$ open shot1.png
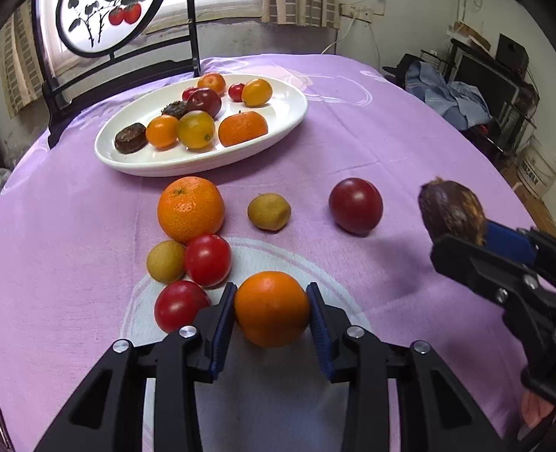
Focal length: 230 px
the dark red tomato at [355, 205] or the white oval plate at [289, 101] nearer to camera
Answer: dark red tomato
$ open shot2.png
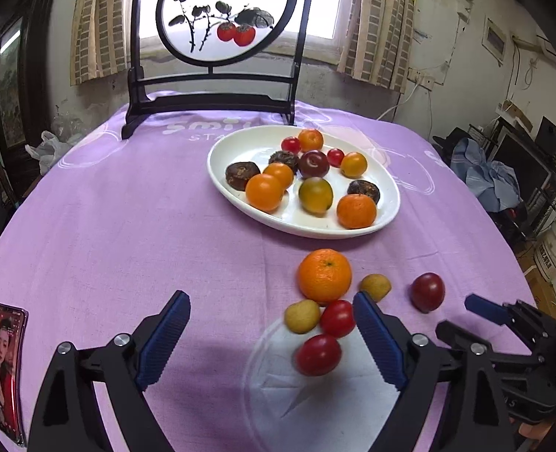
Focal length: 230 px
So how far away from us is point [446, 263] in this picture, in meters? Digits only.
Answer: 0.239
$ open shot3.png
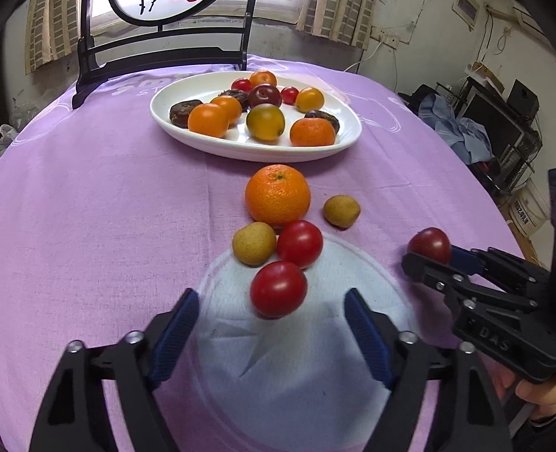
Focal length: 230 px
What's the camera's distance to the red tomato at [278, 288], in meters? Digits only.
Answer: 0.112
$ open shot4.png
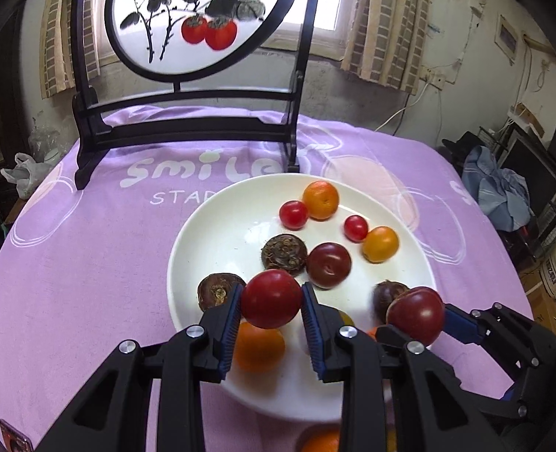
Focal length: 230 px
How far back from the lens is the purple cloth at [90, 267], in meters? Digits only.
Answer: 0.178
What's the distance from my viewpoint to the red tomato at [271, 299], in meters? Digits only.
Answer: 0.103
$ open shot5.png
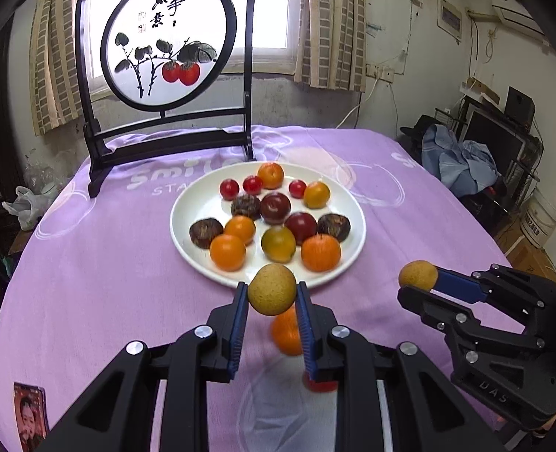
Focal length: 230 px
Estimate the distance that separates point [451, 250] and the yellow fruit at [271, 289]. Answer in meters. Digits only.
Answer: 0.347
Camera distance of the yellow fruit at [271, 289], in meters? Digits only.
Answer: 0.106
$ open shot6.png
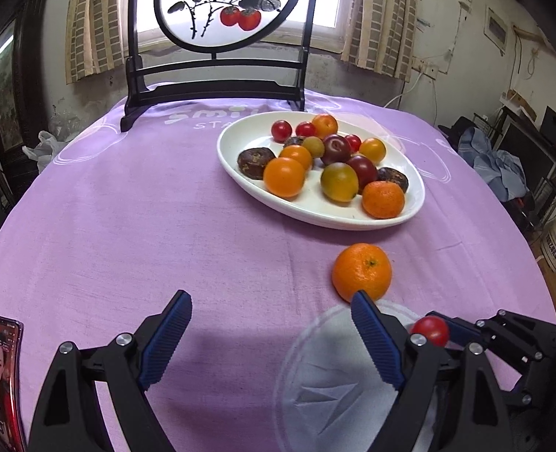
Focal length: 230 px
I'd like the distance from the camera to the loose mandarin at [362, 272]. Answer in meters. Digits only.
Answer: 0.140
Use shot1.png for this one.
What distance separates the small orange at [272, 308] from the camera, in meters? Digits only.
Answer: 0.095
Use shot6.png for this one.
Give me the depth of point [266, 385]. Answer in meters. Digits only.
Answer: 0.115
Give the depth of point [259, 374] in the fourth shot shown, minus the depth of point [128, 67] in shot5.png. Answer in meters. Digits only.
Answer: -0.149
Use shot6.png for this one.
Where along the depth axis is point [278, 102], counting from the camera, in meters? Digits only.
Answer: 0.431
